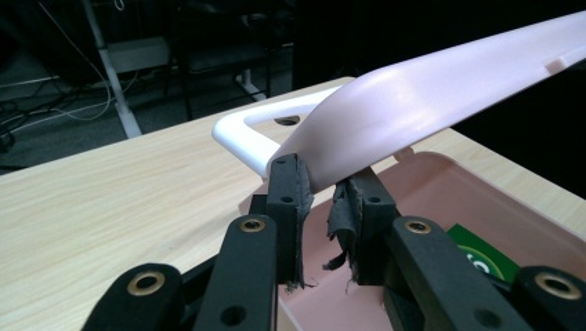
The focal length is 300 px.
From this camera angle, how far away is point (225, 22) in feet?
4.309

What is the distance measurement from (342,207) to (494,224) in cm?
25.4

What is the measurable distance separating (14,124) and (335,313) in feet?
6.510

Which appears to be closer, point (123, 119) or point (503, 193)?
point (503, 193)

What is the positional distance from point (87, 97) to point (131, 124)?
1.634 ft

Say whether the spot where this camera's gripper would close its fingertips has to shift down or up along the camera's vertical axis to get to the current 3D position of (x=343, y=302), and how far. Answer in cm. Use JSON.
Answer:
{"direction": "down", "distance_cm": 13.1}

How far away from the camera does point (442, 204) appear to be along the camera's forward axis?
0.307 meters

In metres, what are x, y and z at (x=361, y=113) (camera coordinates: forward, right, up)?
(0.088, 0.020, 0.015)

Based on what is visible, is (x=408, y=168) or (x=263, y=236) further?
(x=408, y=168)

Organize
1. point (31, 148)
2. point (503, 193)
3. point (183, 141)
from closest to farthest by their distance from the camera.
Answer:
1. point (503, 193)
2. point (183, 141)
3. point (31, 148)

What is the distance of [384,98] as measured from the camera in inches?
3.42

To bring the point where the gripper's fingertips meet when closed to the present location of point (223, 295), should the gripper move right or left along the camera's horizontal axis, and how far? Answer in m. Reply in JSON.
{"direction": "left", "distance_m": 0.022}

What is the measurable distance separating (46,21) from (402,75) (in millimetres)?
1968

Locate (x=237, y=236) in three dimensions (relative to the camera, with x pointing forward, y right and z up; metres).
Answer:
(0.066, -0.012, -0.016)

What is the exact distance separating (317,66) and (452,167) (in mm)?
1189

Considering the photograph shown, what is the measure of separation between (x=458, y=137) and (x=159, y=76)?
1871mm

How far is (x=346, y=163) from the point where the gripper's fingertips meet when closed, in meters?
0.025

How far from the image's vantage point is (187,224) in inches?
14.62

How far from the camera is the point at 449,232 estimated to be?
0.281 m

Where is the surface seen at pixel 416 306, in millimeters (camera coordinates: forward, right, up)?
(67, 28, -32)

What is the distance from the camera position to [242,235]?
2.62 inches

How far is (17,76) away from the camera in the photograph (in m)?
1.687

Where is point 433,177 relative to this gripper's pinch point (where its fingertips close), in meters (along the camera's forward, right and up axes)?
(0.190, 0.133, -0.004)

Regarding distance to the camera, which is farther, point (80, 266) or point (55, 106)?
point (55, 106)

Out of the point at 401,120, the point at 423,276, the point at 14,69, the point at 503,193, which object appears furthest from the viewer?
the point at 14,69

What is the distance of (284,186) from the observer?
84 millimetres

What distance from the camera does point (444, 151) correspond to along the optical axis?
51.3 cm
